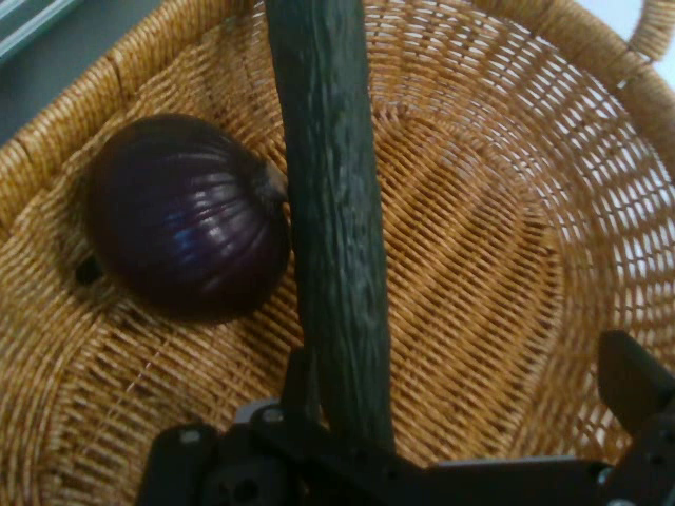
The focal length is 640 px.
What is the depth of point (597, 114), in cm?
31.9
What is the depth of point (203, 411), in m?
0.263
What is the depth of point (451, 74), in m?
0.346
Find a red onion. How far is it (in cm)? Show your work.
Position in the image: (185, 217)
Opposite edges: (95, 156), (275, 285)
Apparent span = √((275 - 95)² + (285 - 156)²) = 221 px
True span ≈ 8.0 cm
Distance = focal length · true span / apparent span = 640 · 8.0 / 221 = 23.2 cm
